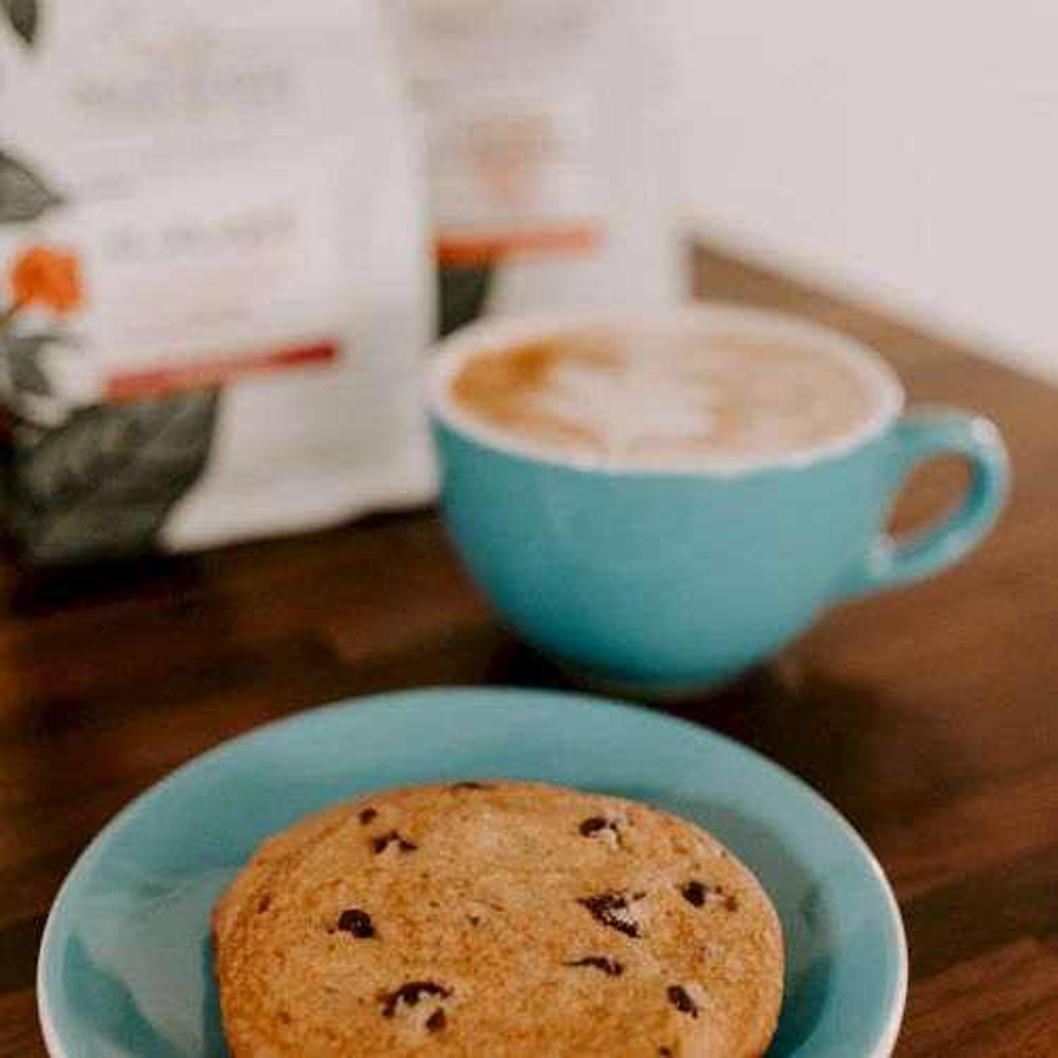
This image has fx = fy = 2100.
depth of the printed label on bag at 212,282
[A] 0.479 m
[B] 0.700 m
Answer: [A] 0.479 m
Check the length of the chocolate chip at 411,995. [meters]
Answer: 0.010 m
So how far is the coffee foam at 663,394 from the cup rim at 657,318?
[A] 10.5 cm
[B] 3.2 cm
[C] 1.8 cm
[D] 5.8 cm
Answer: [B] 3.2 cm
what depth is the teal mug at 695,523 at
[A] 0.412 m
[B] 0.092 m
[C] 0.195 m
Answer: [A] 0.412 m
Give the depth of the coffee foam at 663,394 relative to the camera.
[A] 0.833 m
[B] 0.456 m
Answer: [B] 0.456 m
